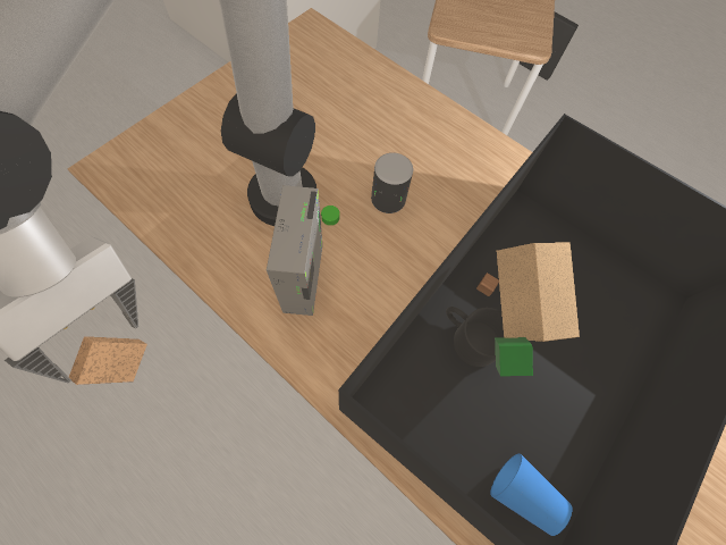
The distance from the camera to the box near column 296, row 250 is 626mm.
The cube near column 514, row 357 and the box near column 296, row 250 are 355mm apart.
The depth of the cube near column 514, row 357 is 615mm.
